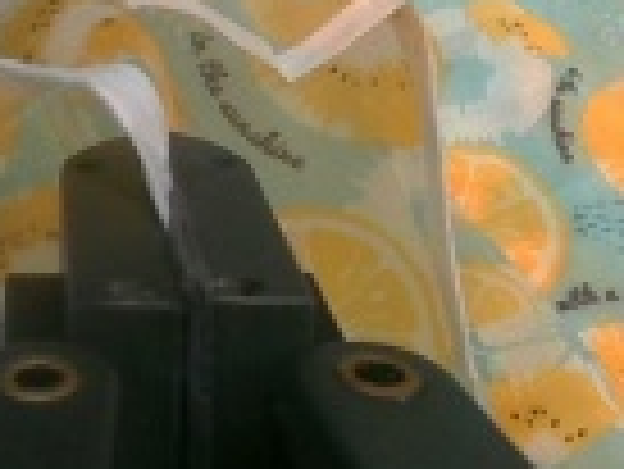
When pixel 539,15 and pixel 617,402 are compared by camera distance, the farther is pixel 539,15.
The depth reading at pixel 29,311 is 8.7 centimetres.
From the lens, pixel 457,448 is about 6.9 centimetres away.
